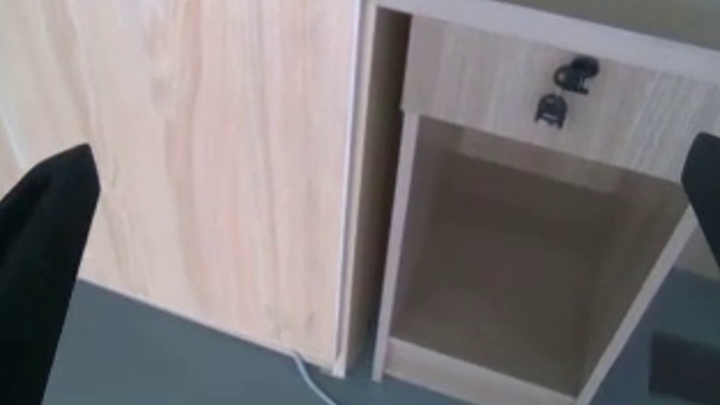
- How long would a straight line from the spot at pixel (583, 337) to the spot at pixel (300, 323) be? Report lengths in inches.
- ~14.2 inches
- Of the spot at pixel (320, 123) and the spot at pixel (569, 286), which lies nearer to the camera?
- the spot at pixel (320, 123)
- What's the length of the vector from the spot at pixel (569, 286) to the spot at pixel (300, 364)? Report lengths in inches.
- ~14.8 inches
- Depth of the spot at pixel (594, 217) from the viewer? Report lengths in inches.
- ~42.4 inches
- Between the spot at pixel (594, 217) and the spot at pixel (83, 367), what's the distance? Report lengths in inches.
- ~29.1 inches
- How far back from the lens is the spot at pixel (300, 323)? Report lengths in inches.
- ~36.4 inches
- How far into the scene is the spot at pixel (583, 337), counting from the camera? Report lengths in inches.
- ~38.2 inches
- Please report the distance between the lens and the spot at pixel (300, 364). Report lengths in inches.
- ~40.5 inches
